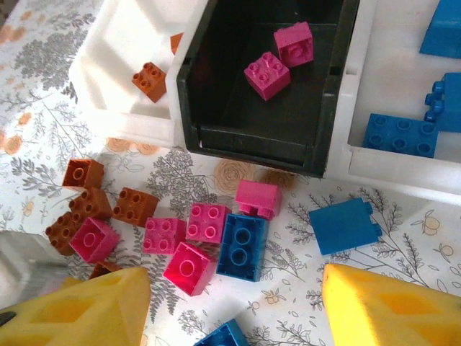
Depth aside, aligning with the black tray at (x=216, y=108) needs a move of 1.5 cm to the left and 1.4 cm up.
To be level with the pink brick at (x=188, y=268), the gripper must still advance 10.5 cm.
With the gripper as reference, the pink brick at (x=188, y=268) sits to the left.
Laterally, the blue brick at (x=243, y=246) lies away from the gripper tips by 0.8 cm to the right.
Ignoring sideways offset, the black tray is ahead of the fingertips along the gripper's axis by 19.8 cm.
